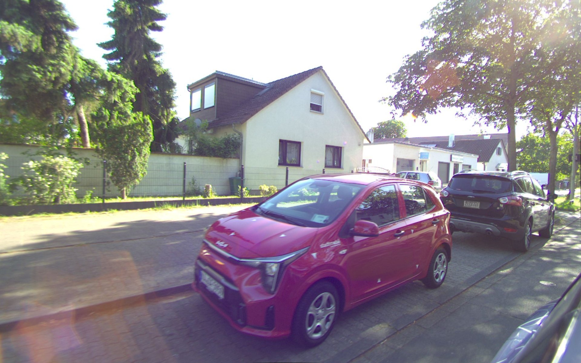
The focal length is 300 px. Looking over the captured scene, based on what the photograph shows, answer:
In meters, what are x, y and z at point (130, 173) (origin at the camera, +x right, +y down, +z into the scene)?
(-4.68, -0.14, 9.03)

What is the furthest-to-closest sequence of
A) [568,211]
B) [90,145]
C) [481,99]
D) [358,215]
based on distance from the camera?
1. [481,99]
2. [568,211]
3. [90,145]
4. [358,215]

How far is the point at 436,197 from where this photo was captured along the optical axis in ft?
13.9

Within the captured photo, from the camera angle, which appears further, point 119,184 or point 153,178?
point 153,178

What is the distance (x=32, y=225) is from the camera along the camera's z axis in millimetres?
5708

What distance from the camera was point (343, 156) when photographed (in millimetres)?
17714

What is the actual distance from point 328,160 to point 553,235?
429 inches

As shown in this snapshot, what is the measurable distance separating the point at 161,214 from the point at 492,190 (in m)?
7.53

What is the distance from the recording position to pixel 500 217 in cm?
617

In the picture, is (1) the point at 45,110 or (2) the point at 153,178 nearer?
(1) the point at 45,110

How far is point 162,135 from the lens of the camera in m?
13.0

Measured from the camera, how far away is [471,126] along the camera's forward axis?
19.9m

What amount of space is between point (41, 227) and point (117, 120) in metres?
4.00

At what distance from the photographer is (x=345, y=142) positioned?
17605mm

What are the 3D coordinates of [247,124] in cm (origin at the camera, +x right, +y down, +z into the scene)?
(-171, -227, 1323)

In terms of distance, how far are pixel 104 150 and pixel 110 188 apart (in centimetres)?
218

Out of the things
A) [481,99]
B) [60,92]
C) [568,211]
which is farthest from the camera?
[481,99]

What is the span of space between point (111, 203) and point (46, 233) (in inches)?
89.2

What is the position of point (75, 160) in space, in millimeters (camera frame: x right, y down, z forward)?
(-5857, -465, 8331)

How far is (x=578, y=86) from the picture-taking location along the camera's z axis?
1244 centimetres

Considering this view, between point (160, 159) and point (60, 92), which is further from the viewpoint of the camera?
point (160, 159)

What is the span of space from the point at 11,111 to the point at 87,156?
7.70 feet

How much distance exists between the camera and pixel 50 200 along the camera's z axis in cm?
690
